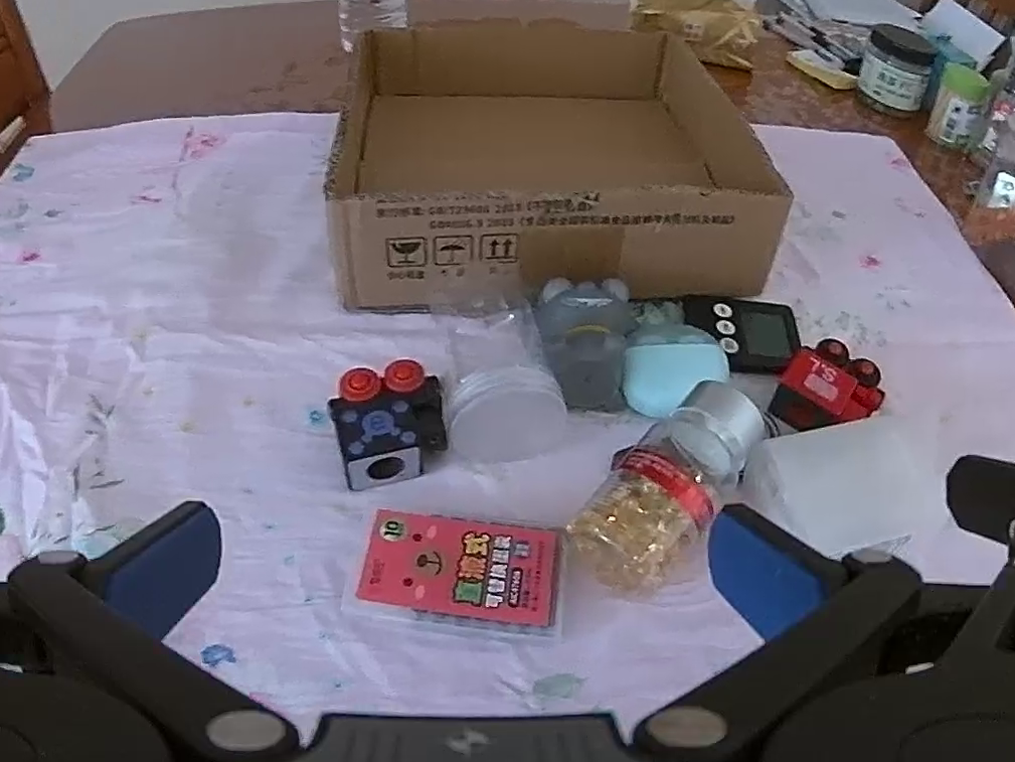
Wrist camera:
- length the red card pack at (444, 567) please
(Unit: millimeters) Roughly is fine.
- 79 mm, roughly.
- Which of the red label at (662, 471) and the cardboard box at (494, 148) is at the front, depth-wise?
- That would be the red label.
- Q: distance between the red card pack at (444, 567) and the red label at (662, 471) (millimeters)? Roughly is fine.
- 96 mm or so.
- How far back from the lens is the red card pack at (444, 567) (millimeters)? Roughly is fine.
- The depth is 295 mm.
